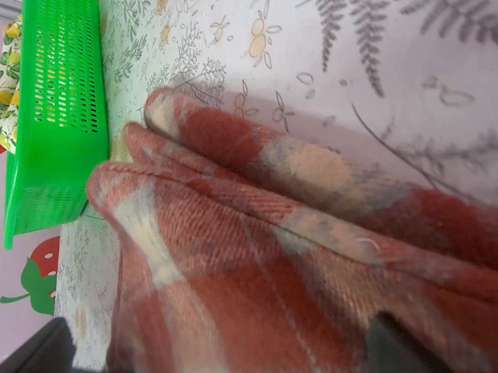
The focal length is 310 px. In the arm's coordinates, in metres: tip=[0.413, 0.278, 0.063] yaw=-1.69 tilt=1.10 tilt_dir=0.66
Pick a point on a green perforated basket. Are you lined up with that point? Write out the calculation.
Green perforated basket: at (62, 143)
Going straight down, the gripper lands at: (296, 317)
Gap right in the image ≈ -0.281 m
Gap up in the image ≈ 0.121 m
Image right, in the arm's axes = (cos(yaw), sin(yaw)) = (cos(-1.69), sin(-1.69)) = (-0.119, -0.993)
Image up, in the arm's axes = (-sin(yaw), cos(yaw)) = (0.993, -0.119)
Move = gap right × image right + gap up × image up = -0.281 × (-0.119, -0.993) + 0.121 × (0.993, -0.119) = (0.154, 0.265) m
Goal = tip + move = (0.413, 0.278) + (0.154, 0.265) = (0.567, 0.543) m
Length of the move = √(0.154² + 0.265²) = 0.306 m
Lined up (within 0.02 m)? 0.306 ≥ 0.02, so no
